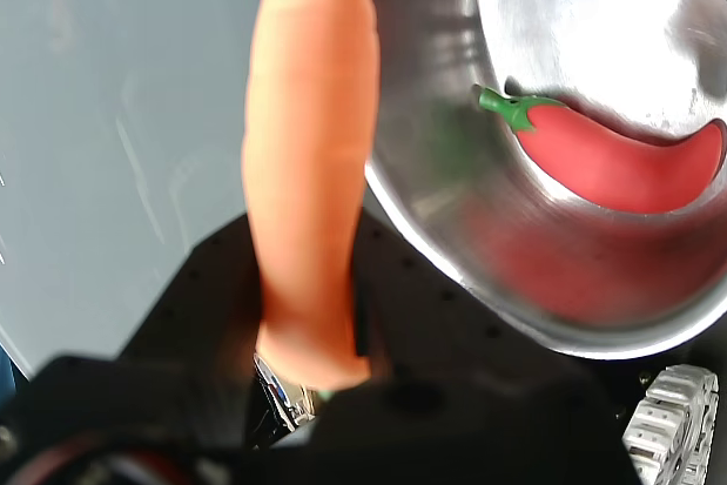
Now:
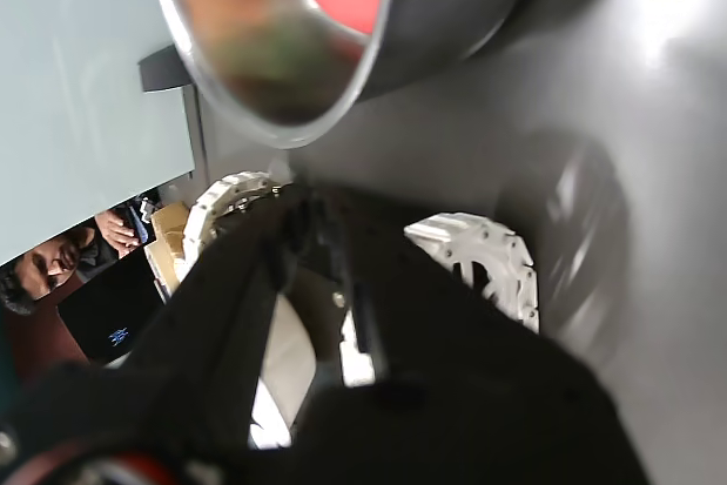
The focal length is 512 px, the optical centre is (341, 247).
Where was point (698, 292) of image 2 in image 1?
out of view
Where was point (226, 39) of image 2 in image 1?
[448, 204]
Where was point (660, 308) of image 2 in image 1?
out of view
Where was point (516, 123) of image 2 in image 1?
hidden
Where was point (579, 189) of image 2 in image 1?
out of view
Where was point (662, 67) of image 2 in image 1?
out of view
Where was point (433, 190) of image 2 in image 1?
hidden
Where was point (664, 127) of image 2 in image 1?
out of view
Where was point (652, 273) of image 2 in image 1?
out of view
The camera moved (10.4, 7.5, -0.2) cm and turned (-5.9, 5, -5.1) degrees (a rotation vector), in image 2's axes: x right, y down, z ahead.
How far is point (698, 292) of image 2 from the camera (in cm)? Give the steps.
In image 1: out of view, so can't triangulate
Depth ~ 17.9 cm
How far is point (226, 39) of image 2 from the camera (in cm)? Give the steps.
In image 1: (448, 204)
Lens distortion: too large to triangulate
Depth ~ 27.0 cm
